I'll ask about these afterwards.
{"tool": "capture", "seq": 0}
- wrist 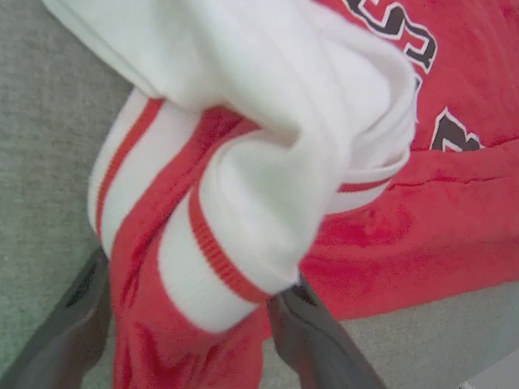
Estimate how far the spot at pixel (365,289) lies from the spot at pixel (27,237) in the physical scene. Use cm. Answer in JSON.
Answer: {"estimate_cm": 13.0}
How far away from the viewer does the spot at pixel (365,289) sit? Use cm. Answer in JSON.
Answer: {"estimate_cm": 16.1}
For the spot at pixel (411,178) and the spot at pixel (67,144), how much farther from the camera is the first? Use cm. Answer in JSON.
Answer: {"estimate_cm": 8.9}
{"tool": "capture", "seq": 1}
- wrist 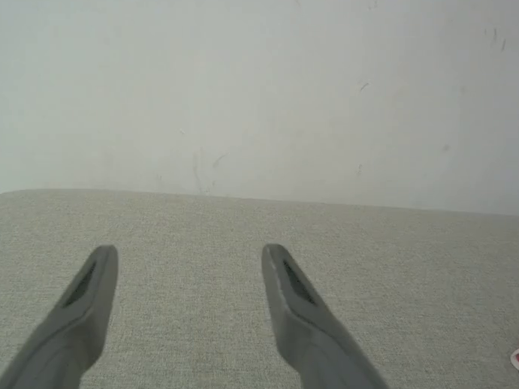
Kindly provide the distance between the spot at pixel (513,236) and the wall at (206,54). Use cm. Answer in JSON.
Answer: {"estimate_cm": 42.6}
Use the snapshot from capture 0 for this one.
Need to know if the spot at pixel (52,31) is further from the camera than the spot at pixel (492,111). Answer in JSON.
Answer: {"estimate": false}
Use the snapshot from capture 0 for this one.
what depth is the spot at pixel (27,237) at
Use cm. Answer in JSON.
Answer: {"estimate_cm": 8.0}
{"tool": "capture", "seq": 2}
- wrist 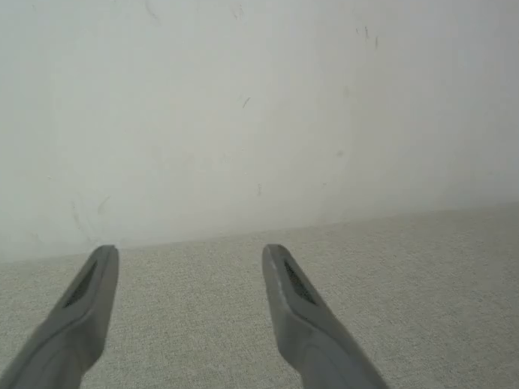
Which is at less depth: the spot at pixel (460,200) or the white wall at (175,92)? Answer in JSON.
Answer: {"estimate": "white wall at (175,92)"}
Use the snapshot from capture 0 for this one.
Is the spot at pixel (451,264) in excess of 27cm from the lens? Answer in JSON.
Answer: {"estimate": false}
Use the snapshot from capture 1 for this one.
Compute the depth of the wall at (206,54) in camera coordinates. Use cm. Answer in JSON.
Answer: {"estimate_cm": 51.7}
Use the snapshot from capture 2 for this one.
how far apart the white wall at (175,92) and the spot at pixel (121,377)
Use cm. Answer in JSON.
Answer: {"estimate_cm": 34.1}
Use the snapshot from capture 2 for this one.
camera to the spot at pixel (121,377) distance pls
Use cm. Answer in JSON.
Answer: {"estimate_cm": 21.5}
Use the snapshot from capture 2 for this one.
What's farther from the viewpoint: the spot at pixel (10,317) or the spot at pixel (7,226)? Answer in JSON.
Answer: {"estimate": "spot at pixel (7,226)"}
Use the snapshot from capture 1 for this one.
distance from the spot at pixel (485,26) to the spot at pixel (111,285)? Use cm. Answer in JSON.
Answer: {"estimate_cm": 62.0}
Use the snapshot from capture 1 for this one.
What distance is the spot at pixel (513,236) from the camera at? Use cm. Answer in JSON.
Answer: {"estimate_cm": 42.4}
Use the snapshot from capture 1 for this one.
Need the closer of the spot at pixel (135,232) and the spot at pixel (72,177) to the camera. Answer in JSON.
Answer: {"estimate": "spot at pixel (135,232)"}
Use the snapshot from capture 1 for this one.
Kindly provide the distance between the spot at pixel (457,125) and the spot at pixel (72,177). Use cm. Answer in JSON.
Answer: {"estimate_cm": 61.7}
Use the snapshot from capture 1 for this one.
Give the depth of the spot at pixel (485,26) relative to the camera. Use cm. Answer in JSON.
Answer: {"estimate_cm": 54.3}
